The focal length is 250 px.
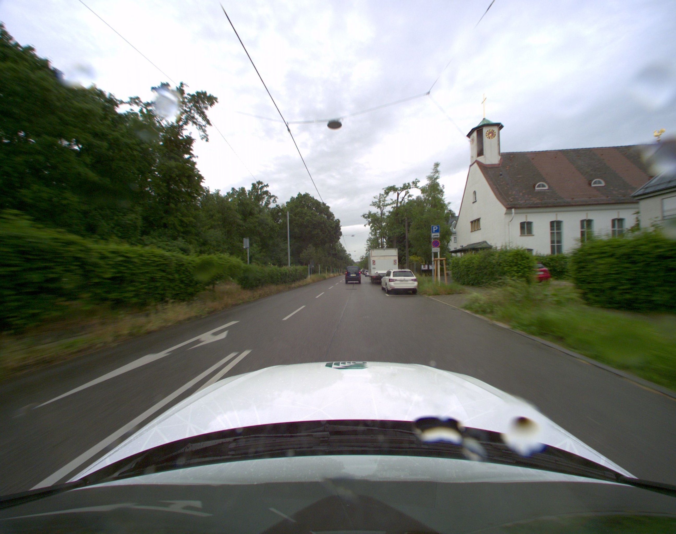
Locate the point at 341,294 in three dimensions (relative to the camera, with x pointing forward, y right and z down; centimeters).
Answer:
(1519, -8, 171)

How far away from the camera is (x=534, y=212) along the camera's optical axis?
23319 mm

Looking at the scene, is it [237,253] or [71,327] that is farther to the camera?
[237,253]

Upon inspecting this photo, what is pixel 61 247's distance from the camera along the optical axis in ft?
16.6

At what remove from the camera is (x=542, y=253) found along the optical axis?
23.3 metres

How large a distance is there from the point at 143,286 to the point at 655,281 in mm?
13850

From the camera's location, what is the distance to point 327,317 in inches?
317

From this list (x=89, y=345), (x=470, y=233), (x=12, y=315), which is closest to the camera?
(x=12, y=315)

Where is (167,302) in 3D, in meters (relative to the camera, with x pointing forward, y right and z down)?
(8.35, -5.78, 1.21)

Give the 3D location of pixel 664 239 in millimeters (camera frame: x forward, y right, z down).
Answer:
(6335, 8061, -635)

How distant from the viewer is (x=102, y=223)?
14842mm

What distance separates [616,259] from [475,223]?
23786 mm

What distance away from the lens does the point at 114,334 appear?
5.96 m

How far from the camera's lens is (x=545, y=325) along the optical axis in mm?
5428

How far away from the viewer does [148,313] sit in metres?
7.20

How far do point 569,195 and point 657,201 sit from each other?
29.0 feet

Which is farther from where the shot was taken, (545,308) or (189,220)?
(189,220)

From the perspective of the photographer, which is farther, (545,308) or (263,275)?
(263,275)

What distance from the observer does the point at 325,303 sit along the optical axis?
11364 mm

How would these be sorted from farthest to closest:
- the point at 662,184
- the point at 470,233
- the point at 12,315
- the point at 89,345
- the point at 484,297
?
1. the point at 470,233
2. the point at 662,184
3. the point at 484,297
4. the point at 89,345
5. the point at 12,315

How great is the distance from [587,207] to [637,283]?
2177cm

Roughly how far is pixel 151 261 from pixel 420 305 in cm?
925

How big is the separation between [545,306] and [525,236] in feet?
69.5
